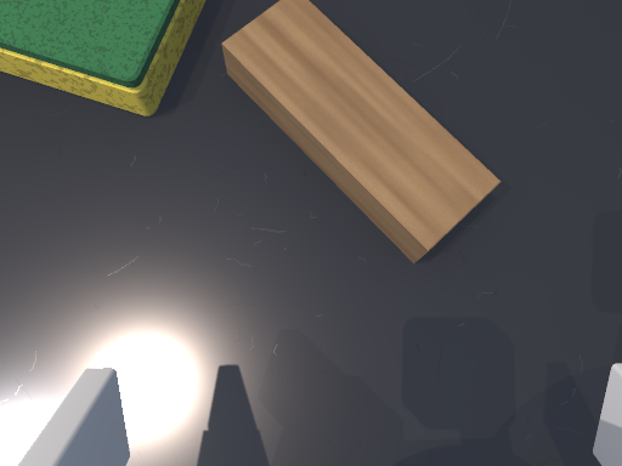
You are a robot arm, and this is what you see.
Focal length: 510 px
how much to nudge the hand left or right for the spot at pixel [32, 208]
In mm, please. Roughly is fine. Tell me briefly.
Estimate: 107 mm to the left.
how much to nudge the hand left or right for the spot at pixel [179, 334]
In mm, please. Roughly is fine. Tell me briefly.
Estimate: 54 mm to the left.
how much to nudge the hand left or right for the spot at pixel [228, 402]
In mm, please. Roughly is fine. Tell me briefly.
Estimate: 37 mm to the left.
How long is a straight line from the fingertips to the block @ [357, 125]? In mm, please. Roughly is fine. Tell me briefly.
My estimate: 96 mm.
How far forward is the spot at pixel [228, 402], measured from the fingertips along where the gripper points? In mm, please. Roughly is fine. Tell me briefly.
Around 48 mm to go.
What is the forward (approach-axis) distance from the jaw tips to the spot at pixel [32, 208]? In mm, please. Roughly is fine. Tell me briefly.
Close to 82 mm.
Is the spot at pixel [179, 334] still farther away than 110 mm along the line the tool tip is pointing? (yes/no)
No
